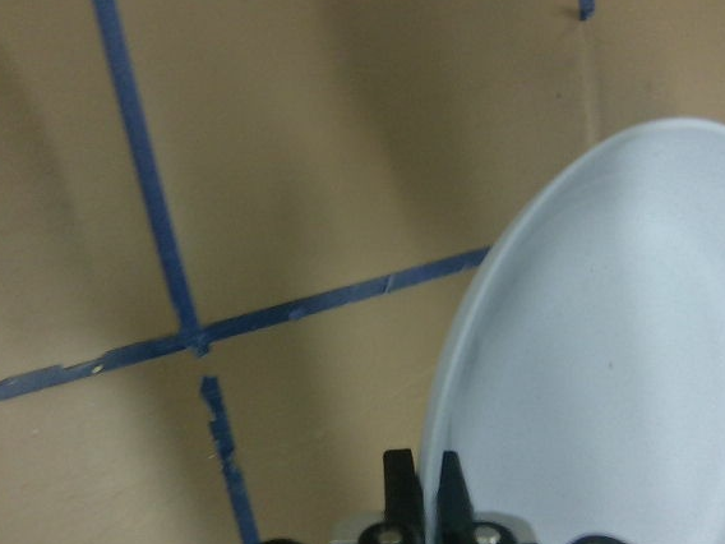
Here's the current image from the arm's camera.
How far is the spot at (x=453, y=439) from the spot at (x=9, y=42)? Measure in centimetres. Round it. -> 25 centimetres.
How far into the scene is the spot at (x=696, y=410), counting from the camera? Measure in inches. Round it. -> 8 inches.
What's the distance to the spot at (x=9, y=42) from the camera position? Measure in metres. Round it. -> 0.26 metres.
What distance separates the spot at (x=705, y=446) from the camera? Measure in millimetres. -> 217 millimetres.
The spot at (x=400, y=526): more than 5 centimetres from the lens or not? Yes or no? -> Yes.
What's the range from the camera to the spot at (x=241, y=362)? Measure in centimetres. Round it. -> 32 centimetres.
